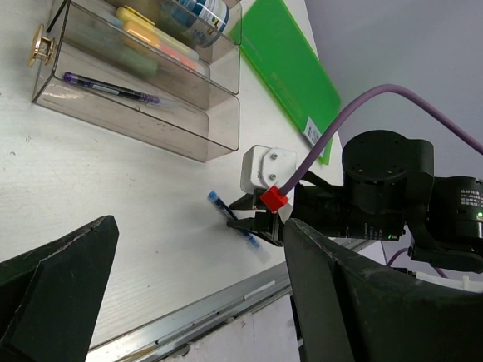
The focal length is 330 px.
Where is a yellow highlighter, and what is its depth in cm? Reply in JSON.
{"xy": [127, 14], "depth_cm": 37.8}
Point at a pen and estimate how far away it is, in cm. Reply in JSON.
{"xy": [165, 103], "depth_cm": 41.7}
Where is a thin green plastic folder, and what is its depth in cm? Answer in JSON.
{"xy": [277, 49], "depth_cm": 62.2}
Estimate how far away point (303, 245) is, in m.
0.12
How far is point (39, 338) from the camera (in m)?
0.09
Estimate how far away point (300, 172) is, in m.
0.29
